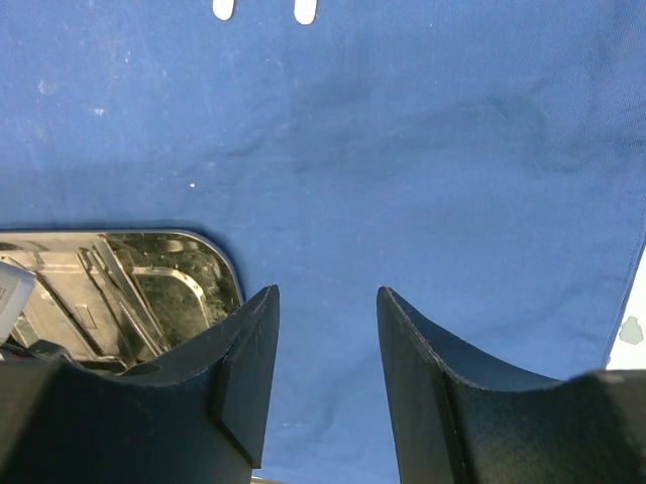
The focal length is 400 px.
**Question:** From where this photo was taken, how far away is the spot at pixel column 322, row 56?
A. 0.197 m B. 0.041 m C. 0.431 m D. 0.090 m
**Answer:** A

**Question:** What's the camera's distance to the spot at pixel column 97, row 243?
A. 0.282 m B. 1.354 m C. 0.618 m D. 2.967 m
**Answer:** A

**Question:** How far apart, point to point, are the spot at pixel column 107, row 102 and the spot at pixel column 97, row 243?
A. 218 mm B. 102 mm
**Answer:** B

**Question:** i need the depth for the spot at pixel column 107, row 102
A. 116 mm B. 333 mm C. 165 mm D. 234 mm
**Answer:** D

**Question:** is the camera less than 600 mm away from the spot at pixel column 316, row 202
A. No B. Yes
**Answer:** B

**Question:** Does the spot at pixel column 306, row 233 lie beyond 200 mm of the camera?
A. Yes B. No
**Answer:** A

